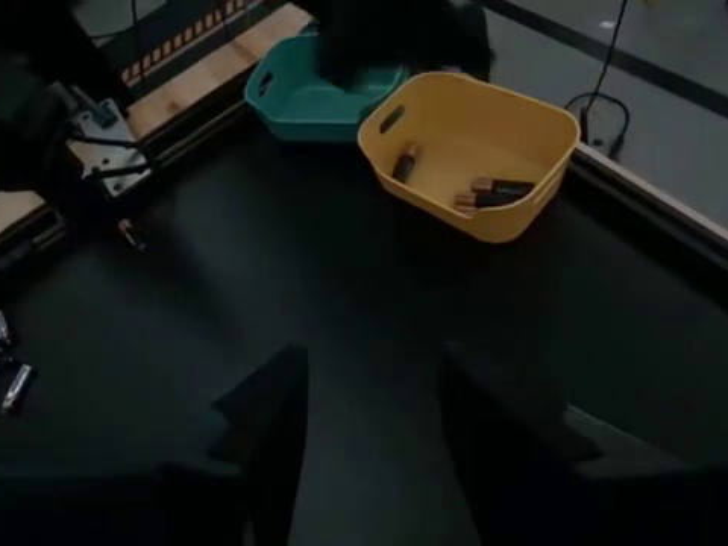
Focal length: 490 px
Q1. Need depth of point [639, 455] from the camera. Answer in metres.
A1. 0.061m

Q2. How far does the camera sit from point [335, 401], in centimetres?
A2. 35.4cm

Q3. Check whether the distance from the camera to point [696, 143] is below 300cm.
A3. Yes

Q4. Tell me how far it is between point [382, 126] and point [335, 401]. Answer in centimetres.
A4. 23.4cm

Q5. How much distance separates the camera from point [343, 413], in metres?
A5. 0.348m

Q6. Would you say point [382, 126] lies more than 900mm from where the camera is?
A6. No

